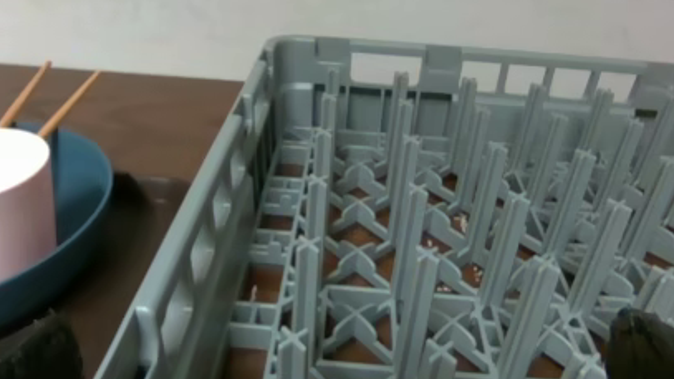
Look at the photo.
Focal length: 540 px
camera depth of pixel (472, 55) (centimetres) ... 45.3
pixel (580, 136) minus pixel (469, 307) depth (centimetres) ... 14.6
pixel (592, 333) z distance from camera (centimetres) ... 31.8
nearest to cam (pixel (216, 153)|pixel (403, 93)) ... pixel (216, 153)
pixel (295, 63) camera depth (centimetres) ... 45.7
